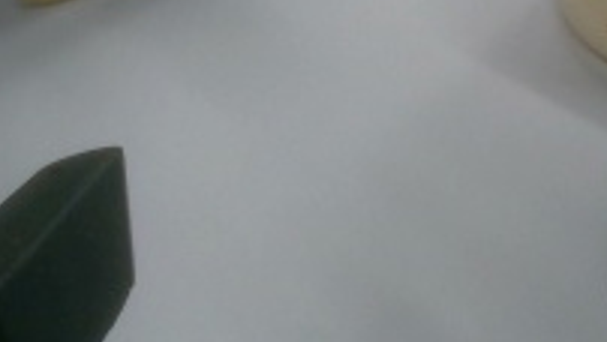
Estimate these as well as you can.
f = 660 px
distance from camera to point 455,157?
~221 millimetres
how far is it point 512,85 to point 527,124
~20 millimetres
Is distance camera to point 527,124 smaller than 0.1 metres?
Nope
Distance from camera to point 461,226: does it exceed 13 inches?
Nope
